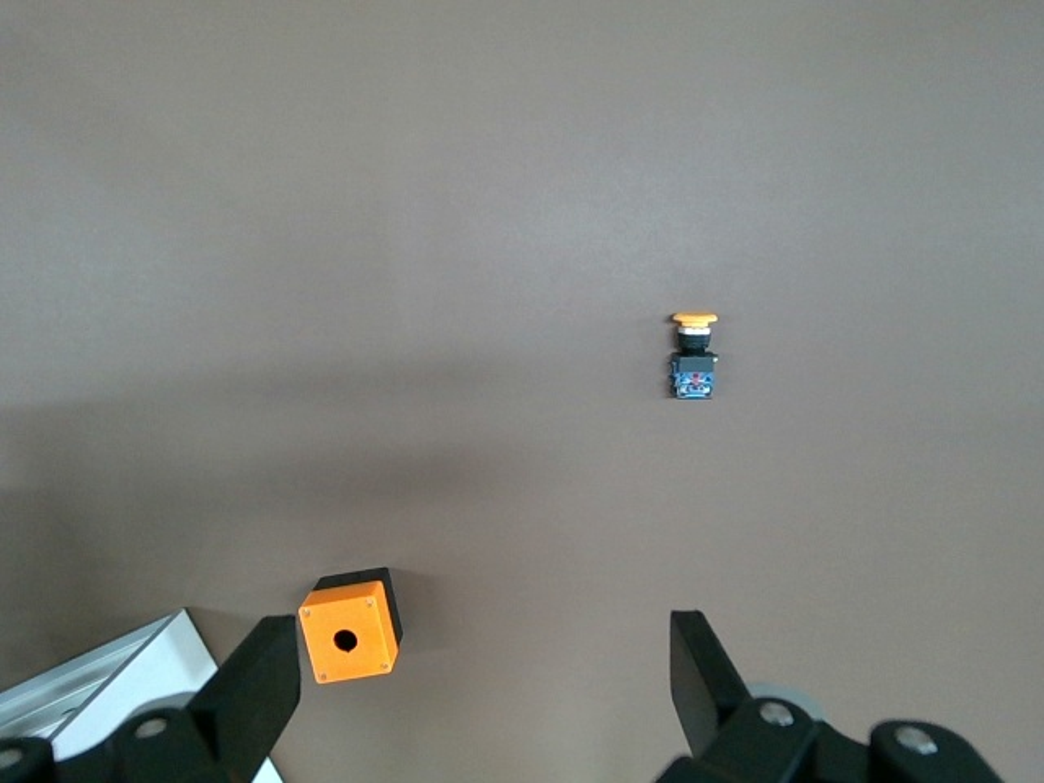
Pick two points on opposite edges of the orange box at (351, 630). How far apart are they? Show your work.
Physical span ≈ 9.6 cm
Opposite edges: (342, 574), (359, 675)
Span in the image = √((359 − 342)² + (675 − 574)²) = 102 px
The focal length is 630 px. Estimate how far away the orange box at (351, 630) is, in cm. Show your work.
Depth = focal length × physical span ÷ span in the image = 630 × 9.6 ÷ 102 = 59.3 cm
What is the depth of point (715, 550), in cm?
62.5
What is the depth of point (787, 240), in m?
0.575
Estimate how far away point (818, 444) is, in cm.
60.7
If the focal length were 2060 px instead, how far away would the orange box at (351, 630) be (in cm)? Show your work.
Depth = focal length × physical span ÷ span in the image = 2060 × 9.6 ÷ 102 = 193.9 cm
